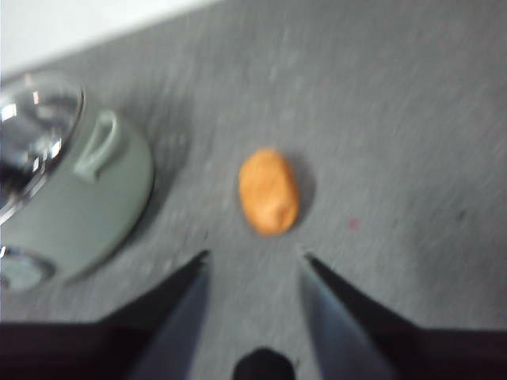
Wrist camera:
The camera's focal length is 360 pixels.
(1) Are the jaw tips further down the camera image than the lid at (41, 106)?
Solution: Yes.
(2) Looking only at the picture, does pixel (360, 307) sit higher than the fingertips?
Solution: No.
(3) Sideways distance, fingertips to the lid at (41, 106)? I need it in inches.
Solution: 10.8 inches left.
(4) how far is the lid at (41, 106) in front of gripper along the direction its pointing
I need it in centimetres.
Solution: About 34.4 centimetres.
